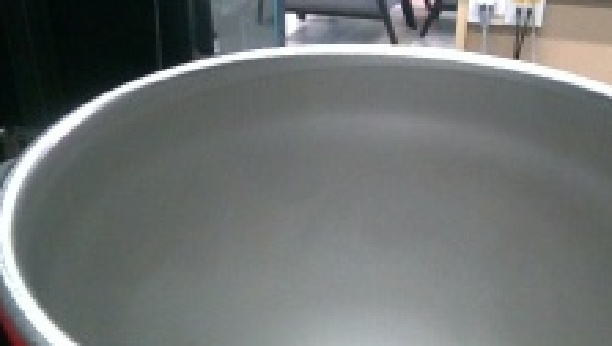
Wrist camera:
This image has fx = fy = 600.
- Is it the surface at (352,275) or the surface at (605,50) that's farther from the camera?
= surface at (605,50)
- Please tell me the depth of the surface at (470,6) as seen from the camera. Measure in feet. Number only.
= 4.5
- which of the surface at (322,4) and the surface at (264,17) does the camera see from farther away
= surface at (322,4)
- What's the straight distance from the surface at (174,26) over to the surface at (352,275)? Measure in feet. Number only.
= 4.3
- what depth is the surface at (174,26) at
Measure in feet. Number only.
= 4.5
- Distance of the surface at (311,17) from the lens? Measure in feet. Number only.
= 12.1
